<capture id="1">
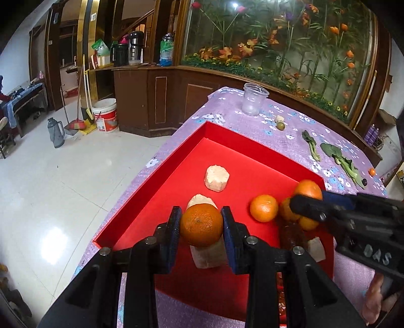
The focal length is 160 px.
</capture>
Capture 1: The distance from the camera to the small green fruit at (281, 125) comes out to 382 millimeters.
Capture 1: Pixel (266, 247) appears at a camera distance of 70 millimeters.
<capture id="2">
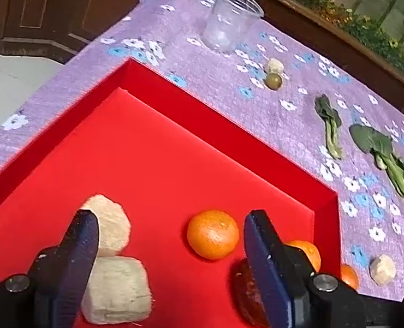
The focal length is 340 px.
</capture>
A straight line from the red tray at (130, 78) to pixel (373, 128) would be 447 millimeters long.
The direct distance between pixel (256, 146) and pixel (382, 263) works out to 182 millimeters.
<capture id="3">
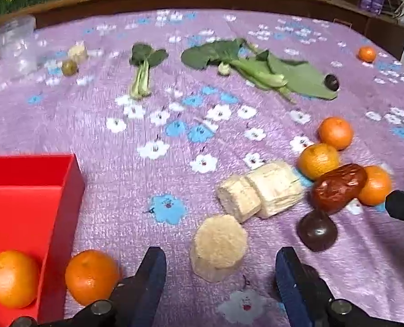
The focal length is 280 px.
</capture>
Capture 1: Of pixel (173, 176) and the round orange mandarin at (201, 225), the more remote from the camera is pixel (173, 176).
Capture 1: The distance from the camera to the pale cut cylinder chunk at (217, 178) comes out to 185 millimeters.
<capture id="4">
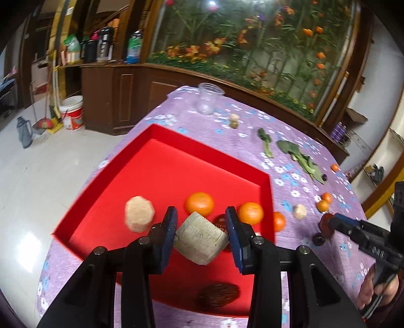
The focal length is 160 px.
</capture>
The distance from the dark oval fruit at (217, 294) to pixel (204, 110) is 449 millimeters.
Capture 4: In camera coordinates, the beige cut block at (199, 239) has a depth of 101 millimeters.
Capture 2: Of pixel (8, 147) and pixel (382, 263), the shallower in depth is pixel (8, 147).
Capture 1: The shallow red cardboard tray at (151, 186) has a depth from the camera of 157 millimeters.
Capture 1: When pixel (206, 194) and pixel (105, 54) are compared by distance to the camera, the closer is pixel (206, 194).
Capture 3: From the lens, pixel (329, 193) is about 177 millimeters away.
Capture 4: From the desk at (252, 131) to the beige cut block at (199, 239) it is 434 millimeters.
